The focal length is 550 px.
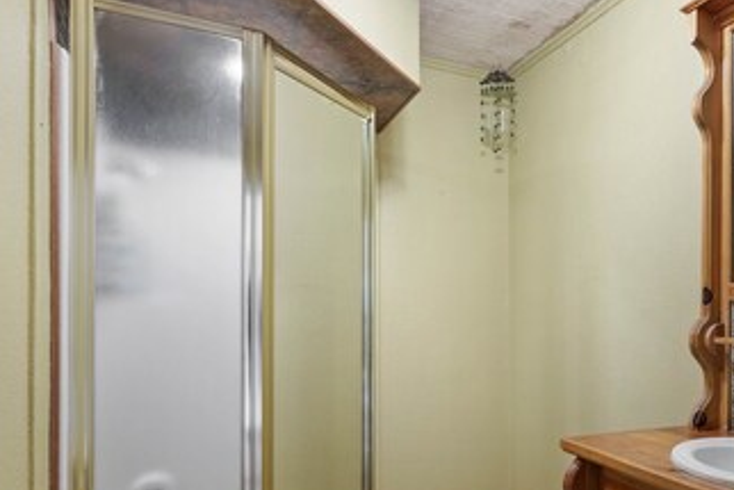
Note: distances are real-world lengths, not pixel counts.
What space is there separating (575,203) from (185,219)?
61.6 inches

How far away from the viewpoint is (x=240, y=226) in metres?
1.81

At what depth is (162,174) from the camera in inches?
70.2

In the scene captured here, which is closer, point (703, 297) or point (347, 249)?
point (703, 297)

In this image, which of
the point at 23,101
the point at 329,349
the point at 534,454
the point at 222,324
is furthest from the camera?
the point at 534,454

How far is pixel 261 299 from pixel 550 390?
1.46m

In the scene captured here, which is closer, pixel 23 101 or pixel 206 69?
pixel 23 101

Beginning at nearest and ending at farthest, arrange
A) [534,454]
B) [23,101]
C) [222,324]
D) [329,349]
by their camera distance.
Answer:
[23,101]
[222,324]
[329,349]
[534,454]

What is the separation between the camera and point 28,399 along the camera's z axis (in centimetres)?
139

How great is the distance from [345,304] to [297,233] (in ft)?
1.27

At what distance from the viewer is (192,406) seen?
1702 mm

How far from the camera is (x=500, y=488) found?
277 cm

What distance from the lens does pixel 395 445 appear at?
2.69 metres

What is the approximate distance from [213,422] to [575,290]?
155 centimetres

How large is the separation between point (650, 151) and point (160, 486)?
6.41ft

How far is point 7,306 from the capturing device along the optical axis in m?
1.30

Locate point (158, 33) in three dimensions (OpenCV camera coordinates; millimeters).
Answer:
(-529, -563, 1815)

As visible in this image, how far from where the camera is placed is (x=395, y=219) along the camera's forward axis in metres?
2.81

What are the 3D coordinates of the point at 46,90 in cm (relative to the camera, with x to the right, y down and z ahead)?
(-70, -34, 158)

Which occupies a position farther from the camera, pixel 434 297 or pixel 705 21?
pixel 434 297

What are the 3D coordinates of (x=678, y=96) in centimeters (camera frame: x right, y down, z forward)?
(111, -53, 183)

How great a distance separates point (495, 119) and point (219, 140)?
1635 mm

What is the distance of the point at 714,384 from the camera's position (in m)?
1.43
